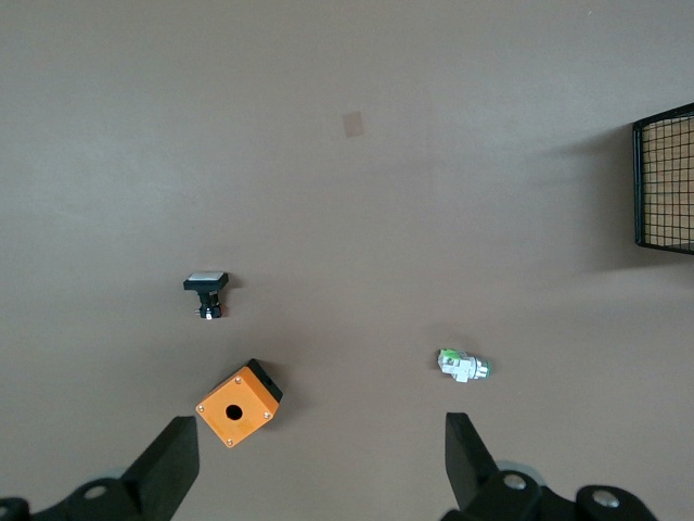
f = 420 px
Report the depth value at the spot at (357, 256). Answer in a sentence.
From the viewpoint of this photo, the spot at (357, 256) is 56 cm away.
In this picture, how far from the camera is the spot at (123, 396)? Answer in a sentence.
The distance between the camera and the spot at (123, 396) comes out to 62 cm.
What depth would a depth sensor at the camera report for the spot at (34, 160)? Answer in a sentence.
The photo places the spot at (34, 160) at a depth of 57 cm.
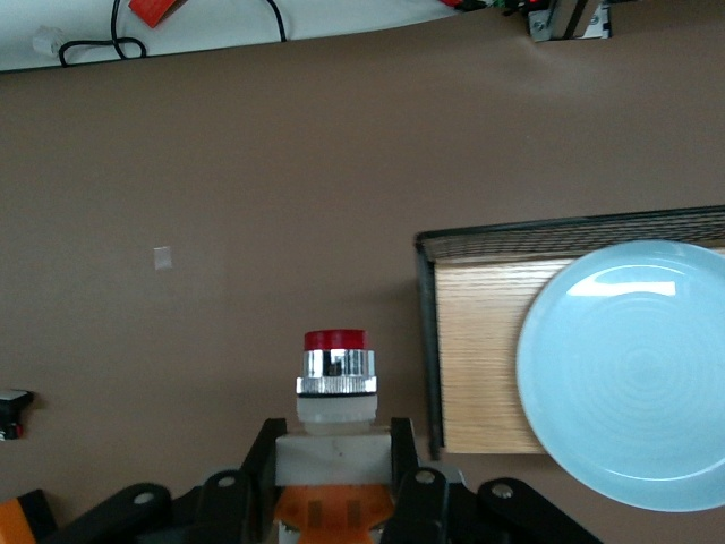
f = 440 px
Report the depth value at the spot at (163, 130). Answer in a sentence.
From the viewpoint of this photo, the spot at (163, 130) is 59 cm away.
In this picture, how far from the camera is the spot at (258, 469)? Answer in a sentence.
The distance between the camera and the spot at (258, 469) comes out to 12 cm.
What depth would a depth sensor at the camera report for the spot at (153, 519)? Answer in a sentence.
The photo places the spot at (153, 519) at a depth of 10 cm.
